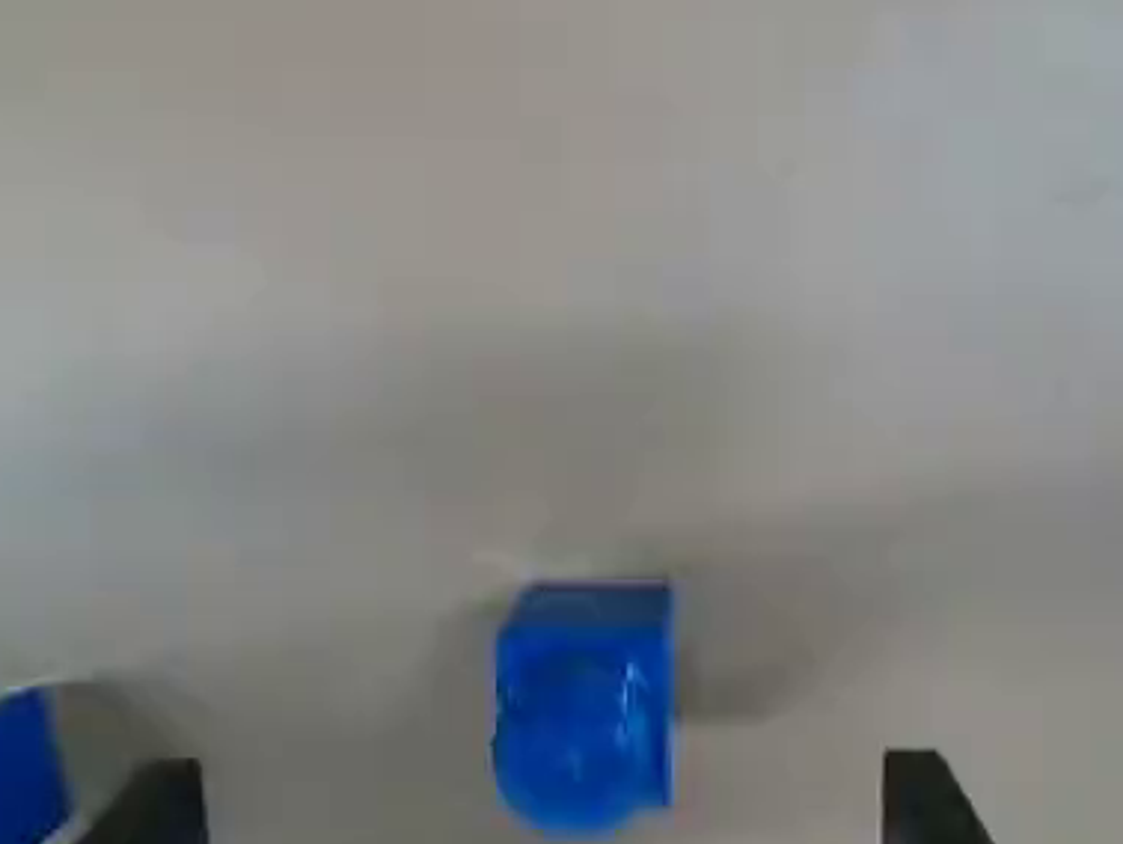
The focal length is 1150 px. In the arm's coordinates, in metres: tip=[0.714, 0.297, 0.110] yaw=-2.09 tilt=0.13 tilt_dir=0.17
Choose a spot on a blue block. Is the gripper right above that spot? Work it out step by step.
Blue block: at (586, 649)
Going straight down, the gripper lands at: (601, 641)
Offset right in the picture ~ -0.003 m
Offset up in the picture ~ -0.002 m
Picture right, in the arm's axes = (cos(yaw), sin(yaw)) = (cos(-2.09), sin(-2.09)) = (-0.496, -0.868)
Picture up, in the arm's axes = (-sin(yaw), cos(yaw)) = (0.868, -0.496)
Move = offset right * picture right + offset up * picture up = -0.003 * (-0.496, -0.868) + (-0.002) * (0.868, -0.496) = (0.000, 0.004) m
New position = tip + move = (0.714, 0.297) + (0.000, 0.004) = (0.714, 0.301) m
Distance to move = sqrt(0.000**2 + 0.004**2) = 0.004 m
Lined up (within 0.02 m)? 0.004 < 0.02, so yes
